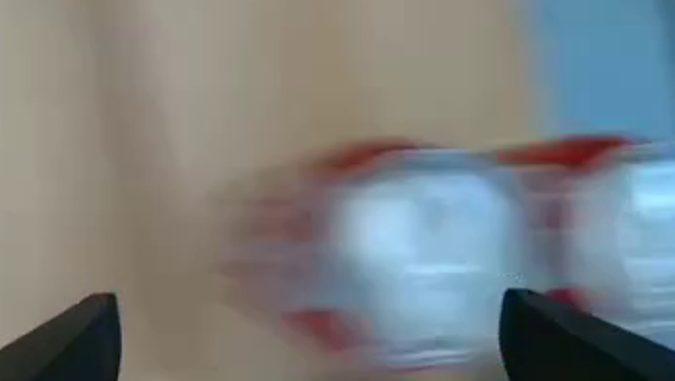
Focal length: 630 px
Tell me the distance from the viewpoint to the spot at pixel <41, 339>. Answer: about 3.1 inches
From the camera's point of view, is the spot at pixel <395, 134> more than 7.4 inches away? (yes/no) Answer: yes
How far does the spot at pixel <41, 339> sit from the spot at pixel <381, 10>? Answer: about 10.1 inches
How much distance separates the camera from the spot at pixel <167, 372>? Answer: about 11.5 inches
